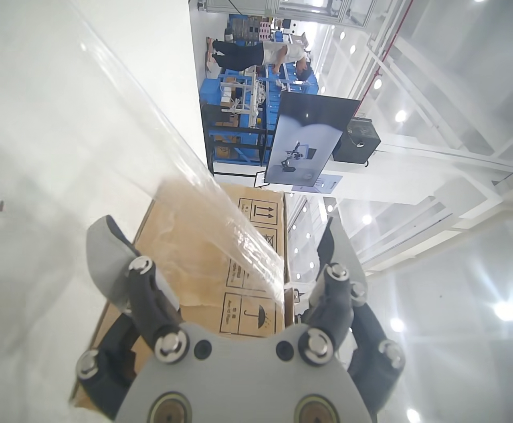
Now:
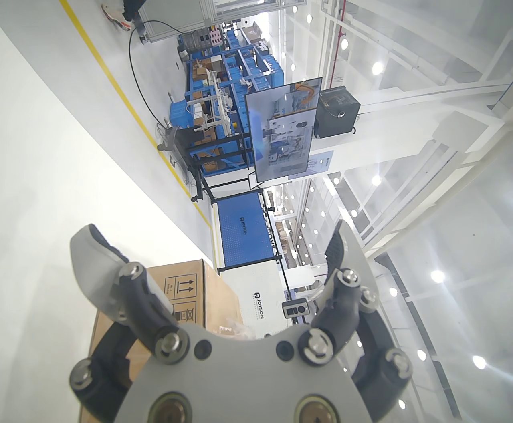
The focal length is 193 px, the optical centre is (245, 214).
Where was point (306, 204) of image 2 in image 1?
[295, 222]
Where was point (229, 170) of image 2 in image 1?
[239, 162]
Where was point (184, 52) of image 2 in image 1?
[230, 36]
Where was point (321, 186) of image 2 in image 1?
[314, 209]
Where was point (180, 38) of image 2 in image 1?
[230, 21]
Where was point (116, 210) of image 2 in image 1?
[186, 117]
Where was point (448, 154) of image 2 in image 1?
[442, 214]
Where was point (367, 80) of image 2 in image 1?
[387, 124]
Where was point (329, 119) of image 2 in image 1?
[348, 146]
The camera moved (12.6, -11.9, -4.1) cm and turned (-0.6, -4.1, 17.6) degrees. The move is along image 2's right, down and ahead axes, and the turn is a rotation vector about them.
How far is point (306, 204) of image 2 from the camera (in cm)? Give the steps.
Same point in image 1: (295, 222)
Lens distortion: small
Corrected for the turn = (295, 222) rotated by (0.6, 4.1, -17.6) degrees = (310, 202)
Parallax in x = 310 - 306 = 4 px, too small to triangulate
Estimated depth ≈ 593.6 cm
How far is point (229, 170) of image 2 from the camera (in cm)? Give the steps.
Same point in image 1: (239, 162)
Lens distortion: small
Corrected for the turn = (239, 162) rotated by (0.6, 4.1, -17.6) degrees = (237, 162)
Parallax in x = 237 - 229 = 8 px, too small to triangulate
Estimated depth ≈ 343.6 cm
